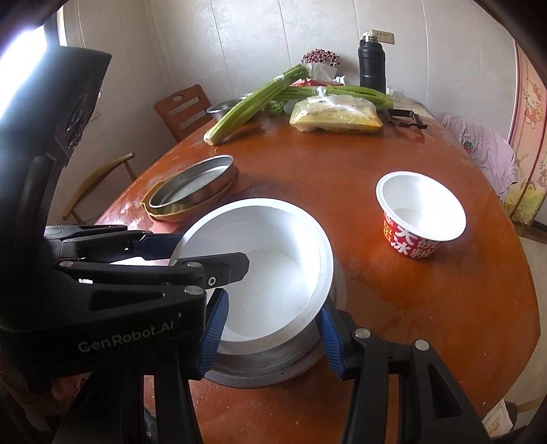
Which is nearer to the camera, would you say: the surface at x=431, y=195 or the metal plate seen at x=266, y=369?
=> The metal plate seen at x=266, y=369 sits closer.
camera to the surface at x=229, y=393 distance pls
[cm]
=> About 13.8 centimeters from the camera.
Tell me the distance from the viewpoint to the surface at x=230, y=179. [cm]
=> The depth is 26.2 centimeters.
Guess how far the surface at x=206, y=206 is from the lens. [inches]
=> Roughly 9.5 inches from the viewpoint.
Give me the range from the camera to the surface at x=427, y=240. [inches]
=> The camera is 6.1 inches from the surface at x=427, y=240.
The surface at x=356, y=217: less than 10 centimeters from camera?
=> Nope.
